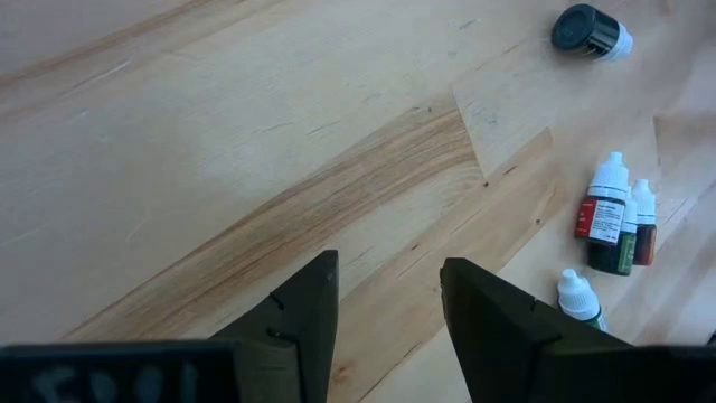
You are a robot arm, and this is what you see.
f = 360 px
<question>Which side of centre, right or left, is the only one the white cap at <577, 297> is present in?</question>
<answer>right</answer>
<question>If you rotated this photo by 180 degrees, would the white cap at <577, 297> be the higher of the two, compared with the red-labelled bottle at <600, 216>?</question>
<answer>yes</answer>
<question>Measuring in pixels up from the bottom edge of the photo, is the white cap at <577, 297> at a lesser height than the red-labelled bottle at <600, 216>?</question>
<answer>yes</answer>
